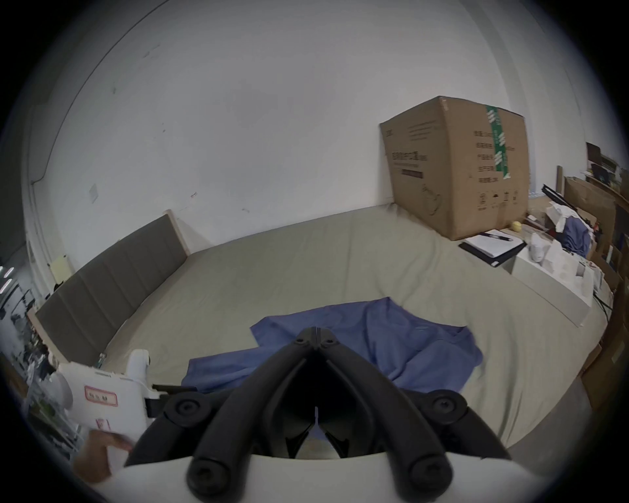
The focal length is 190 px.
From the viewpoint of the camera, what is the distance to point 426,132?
0.50 metres

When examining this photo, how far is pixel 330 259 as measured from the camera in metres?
0.64

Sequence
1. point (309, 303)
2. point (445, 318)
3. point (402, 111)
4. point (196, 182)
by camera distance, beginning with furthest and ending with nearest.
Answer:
1. point (196, 182)
2. point (402, 111)
3. point (309, 303)
4. point (445, 318)

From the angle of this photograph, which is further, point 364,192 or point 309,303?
point 364,192

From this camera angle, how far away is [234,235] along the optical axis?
118.6 cm

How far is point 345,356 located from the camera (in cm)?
7.5

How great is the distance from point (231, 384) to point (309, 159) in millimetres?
1068

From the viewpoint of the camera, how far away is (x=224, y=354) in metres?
0.35

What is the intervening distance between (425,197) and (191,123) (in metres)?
1.39

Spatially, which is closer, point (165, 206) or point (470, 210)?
point (470, 210)

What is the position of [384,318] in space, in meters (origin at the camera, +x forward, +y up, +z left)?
(0.353, -0.137, -0.145)

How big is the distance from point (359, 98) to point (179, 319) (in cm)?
136.8

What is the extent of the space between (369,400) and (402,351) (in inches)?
11.69

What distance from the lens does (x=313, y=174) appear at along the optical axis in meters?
1.02

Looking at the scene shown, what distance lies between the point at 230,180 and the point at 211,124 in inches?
15.66

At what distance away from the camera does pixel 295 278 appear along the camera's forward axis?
581 millimetres

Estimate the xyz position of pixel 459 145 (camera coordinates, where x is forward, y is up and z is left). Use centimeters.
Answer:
(40.0, 33.3, -45.4)

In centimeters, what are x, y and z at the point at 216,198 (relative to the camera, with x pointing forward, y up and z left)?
(107.1, 34.3, 63.5)

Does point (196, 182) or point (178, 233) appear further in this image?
point (178, 233)

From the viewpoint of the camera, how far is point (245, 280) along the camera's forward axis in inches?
25.66

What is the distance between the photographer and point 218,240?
3.937ft

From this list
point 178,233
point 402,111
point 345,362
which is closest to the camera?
point 345,362

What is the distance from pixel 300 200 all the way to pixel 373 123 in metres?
0.64
